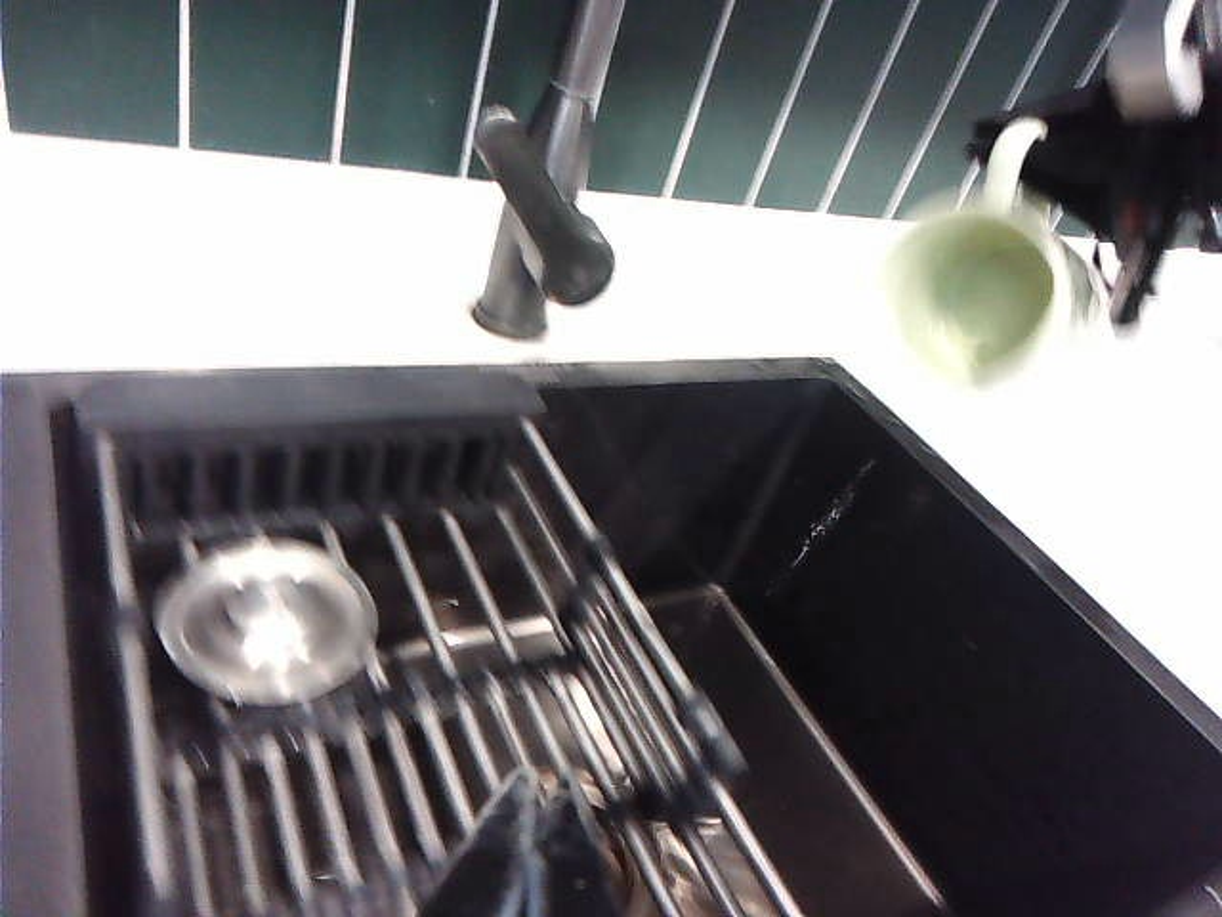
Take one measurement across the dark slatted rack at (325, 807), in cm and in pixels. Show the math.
Actual span ≈ 19.9 cm
Opposite edges: (125, 683), (680, 668)
Apparent span = √((680 − 125)² + (683 − 668)²) = 555 px
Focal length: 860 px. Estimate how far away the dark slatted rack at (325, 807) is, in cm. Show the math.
Depth = focal length × actual span / apparent span = 860 × 19.9 / 555 = 30.8 cm
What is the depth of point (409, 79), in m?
0.484
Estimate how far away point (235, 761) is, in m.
0.336
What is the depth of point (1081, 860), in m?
0.467
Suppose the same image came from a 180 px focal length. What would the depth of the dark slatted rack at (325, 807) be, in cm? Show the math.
Depth = focal length × actual span / apparent span = 180 × 19.9 / 555 = 6.5 cm
